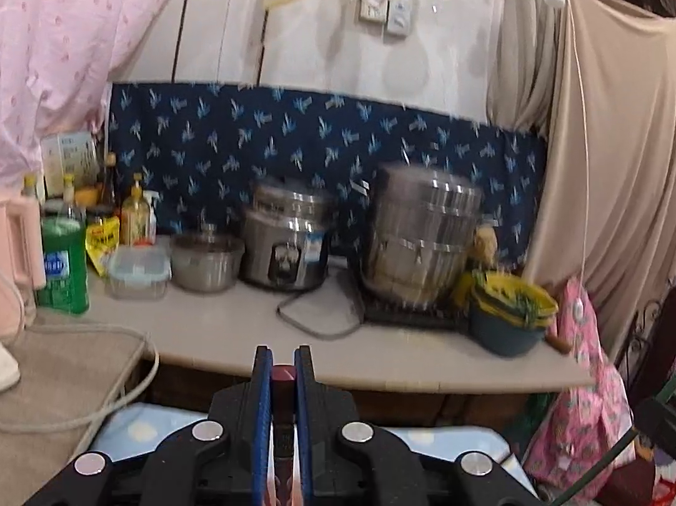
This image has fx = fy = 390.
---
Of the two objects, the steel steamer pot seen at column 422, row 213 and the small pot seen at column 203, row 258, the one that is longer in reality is the steel steamer pot.
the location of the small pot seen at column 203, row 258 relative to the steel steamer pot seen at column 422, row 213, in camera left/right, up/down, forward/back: 49 cm to the left, 10 cm down and 8 cm forward
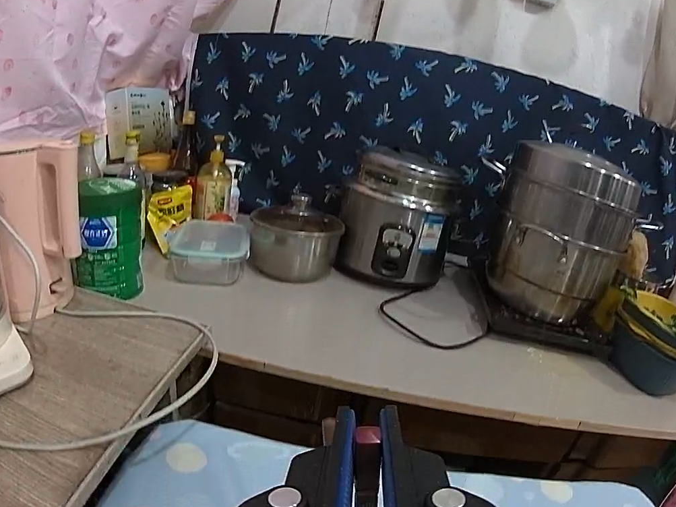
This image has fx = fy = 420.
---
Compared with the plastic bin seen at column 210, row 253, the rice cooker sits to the right in the photo.
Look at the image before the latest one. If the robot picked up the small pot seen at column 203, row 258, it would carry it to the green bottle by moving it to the left in the frame.
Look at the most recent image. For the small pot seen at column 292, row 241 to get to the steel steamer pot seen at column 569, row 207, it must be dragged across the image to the right.
